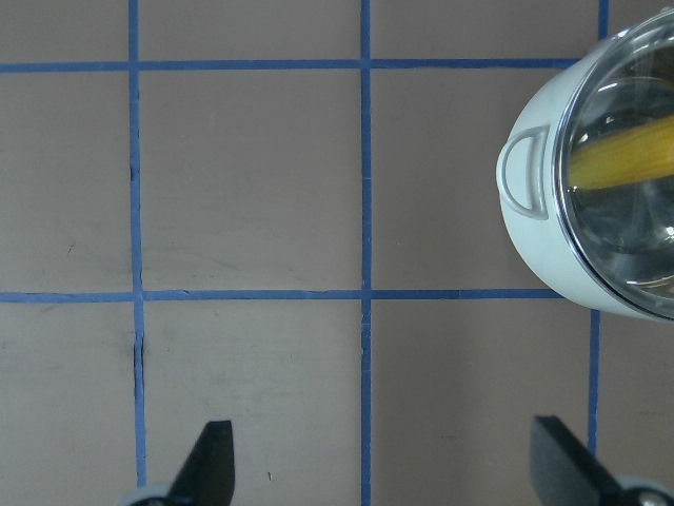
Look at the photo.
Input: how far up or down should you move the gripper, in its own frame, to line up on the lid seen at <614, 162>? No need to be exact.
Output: 11 centimetres up
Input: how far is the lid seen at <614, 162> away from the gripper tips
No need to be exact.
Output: 37 centimetres
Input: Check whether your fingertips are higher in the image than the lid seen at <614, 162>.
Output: no
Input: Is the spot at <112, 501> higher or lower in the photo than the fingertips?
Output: lower
